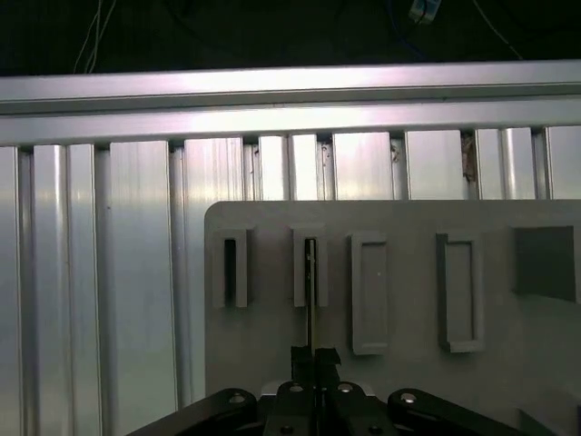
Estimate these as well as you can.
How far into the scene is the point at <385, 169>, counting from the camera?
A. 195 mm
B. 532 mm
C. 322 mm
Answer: A
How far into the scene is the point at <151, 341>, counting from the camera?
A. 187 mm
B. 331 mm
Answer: A
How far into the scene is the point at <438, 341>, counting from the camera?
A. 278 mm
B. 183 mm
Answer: B
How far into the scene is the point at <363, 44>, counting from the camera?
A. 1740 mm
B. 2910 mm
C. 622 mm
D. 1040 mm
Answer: D
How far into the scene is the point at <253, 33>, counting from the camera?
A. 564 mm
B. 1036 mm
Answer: B
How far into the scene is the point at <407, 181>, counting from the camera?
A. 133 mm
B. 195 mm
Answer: B
